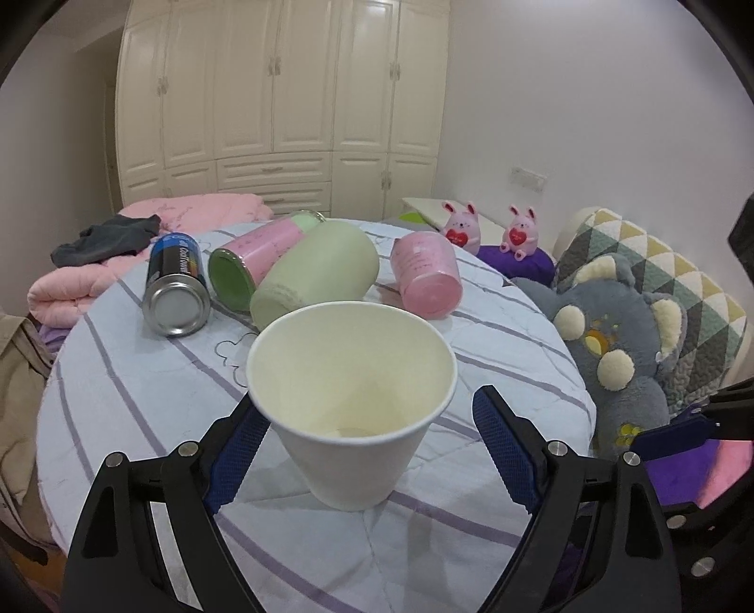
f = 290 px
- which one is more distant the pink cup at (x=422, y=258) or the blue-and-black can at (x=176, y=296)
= pink cup
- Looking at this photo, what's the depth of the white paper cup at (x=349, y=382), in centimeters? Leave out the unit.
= 13.7
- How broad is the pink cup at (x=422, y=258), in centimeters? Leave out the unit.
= 5.5
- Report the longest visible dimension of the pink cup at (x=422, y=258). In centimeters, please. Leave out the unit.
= 8.6
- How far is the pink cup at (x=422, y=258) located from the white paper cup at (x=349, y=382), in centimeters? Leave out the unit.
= 14.9
